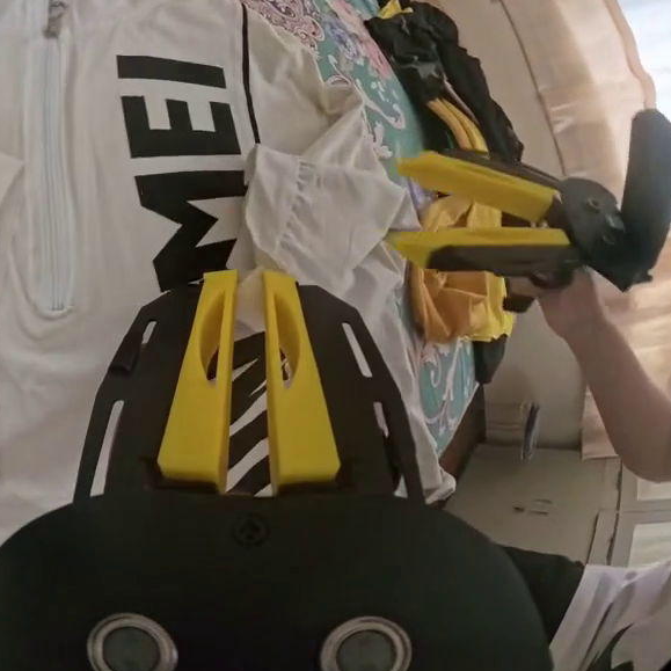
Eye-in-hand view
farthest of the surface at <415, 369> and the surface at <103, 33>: The surface at <415, 369>
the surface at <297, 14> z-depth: 304mm
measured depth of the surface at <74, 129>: 133mm
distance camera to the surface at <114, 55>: 139mm
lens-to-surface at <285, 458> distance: 69mm
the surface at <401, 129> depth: 500mm
